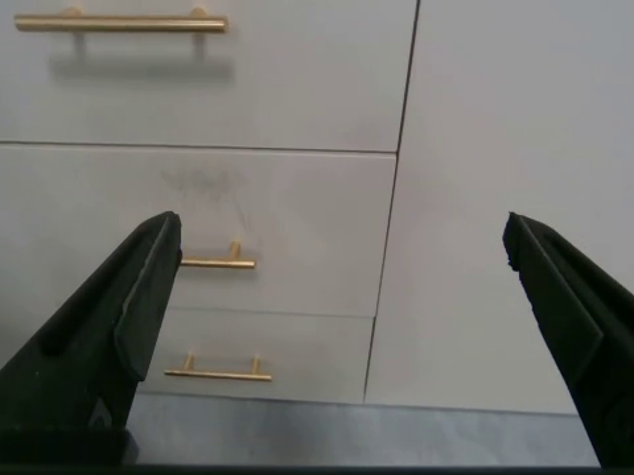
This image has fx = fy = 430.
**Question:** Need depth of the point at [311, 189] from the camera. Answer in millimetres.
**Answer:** Roughly 381 mm from the viewpoint.

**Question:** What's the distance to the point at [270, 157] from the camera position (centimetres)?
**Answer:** It's about 36.0 cm away.

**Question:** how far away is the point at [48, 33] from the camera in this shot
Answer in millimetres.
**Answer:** Roughly 300 mm.

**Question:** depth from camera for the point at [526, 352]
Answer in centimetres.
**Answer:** It's roughly 54.5 cm from the lens.

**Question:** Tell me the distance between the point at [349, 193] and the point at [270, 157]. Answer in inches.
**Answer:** It's about 3.0 in.

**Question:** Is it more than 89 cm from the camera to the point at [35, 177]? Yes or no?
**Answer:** No

